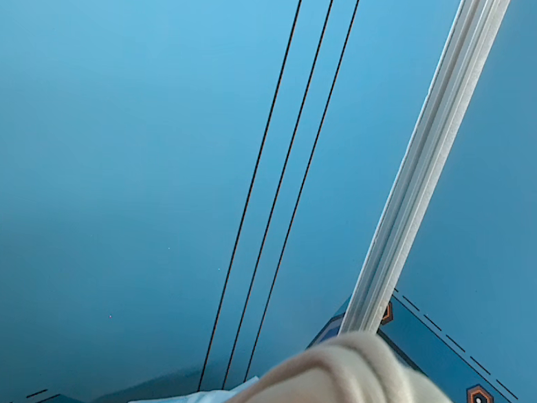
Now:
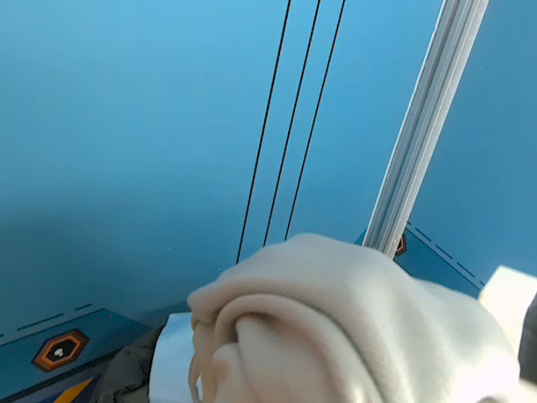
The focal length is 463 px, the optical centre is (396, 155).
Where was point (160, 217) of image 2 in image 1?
[132, 289]
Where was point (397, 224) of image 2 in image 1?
[383, 291]
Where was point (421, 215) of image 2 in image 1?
[408, 283]
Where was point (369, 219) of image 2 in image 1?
[355, 283]
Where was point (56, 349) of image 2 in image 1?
out of view
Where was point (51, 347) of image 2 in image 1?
out of view
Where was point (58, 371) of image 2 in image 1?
out of view
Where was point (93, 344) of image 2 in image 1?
out of view
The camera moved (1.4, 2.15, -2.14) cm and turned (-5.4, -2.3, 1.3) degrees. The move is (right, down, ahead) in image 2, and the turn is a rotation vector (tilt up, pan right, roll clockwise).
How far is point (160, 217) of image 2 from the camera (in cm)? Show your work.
In image 1: (132, 289)
Lens distortion: small, but non-square pixels can throw off triangulation
Depth ≈ 46.5 cm
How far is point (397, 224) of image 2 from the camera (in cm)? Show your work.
In image 1: (383, 291)
Lens distortion: small, but non-square pixels can throw off triangulation
Depth ≈ 77.0 cm
